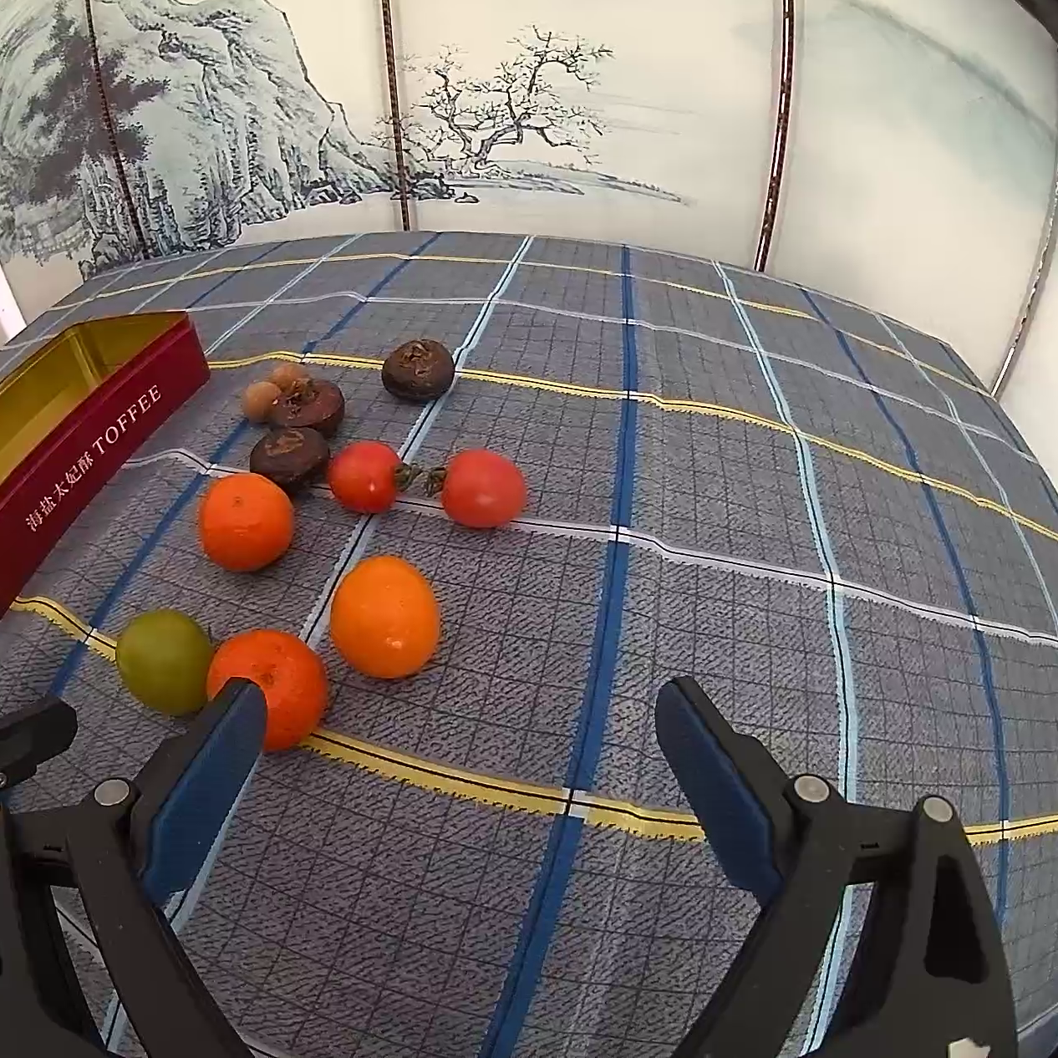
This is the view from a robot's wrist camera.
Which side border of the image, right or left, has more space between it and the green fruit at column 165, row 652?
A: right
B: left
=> A
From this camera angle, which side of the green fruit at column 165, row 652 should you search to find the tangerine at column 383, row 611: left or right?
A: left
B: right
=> B
